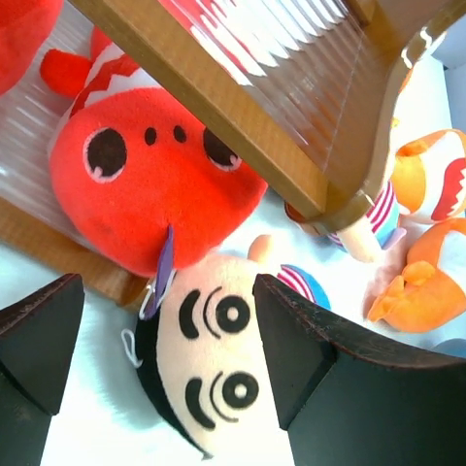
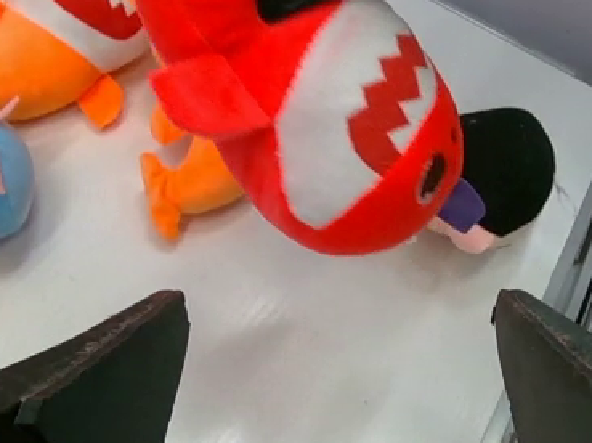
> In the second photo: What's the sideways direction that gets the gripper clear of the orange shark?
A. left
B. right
B.
